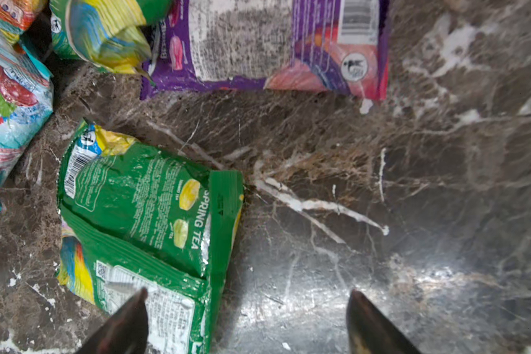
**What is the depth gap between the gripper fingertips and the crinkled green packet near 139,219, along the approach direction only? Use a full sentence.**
The forward offset of the crinkled green packet near 139,219 from the gripper's fingertips along the gripper's pointing direction is 7.5 cm.

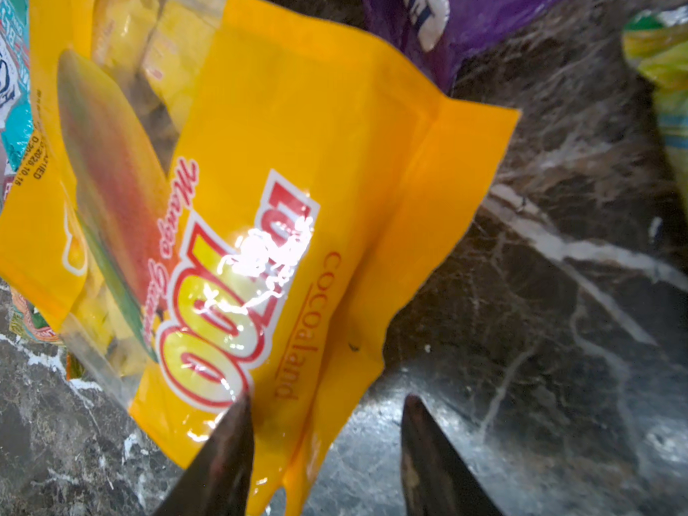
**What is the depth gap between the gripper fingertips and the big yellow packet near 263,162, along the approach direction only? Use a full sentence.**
The forward offset of the big yellow packet near 263,162 from the gripper's fingertips along the gripper's pointing direction is 1.1 cm.

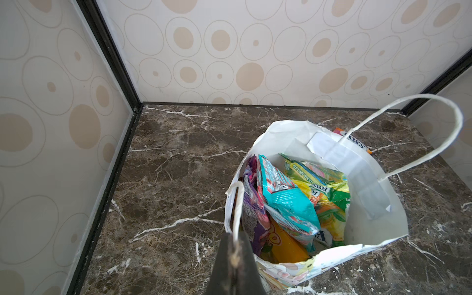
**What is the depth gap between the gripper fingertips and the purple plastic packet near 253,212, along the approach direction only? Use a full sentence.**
The forward offset of the purple plastic packet near 253,212 from the gripper's fingertips along the gripper's pointing direction is 11.9 cm.

